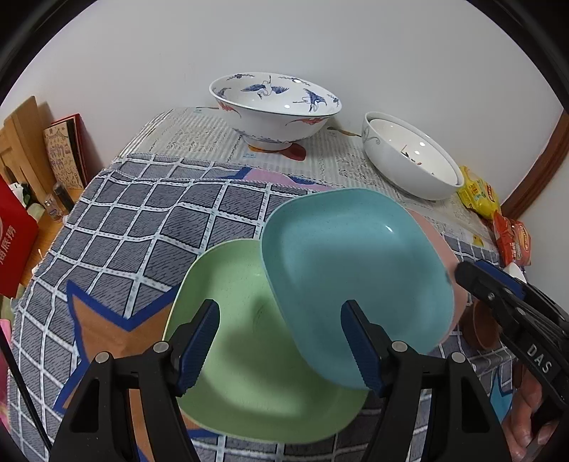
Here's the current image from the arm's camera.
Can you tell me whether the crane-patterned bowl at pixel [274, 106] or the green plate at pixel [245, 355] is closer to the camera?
The green plate.
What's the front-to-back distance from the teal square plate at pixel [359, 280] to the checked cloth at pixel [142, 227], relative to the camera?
2.3 cm.
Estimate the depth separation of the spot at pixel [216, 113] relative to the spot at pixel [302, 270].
17.3 cm.
